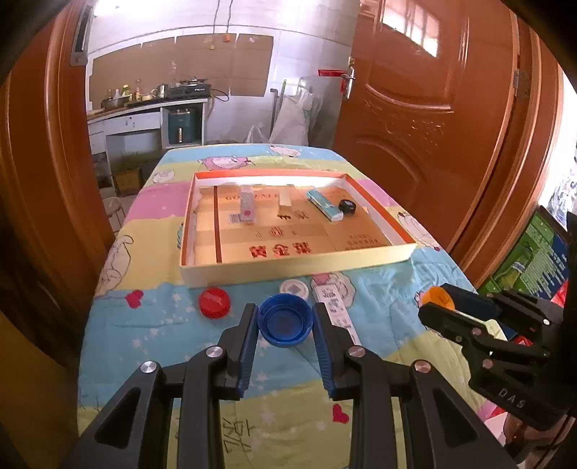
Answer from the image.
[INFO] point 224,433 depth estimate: 4.6 in
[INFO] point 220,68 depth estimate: 55.0 in
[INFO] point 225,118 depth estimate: 66.7 in
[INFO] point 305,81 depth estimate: 64.7 in
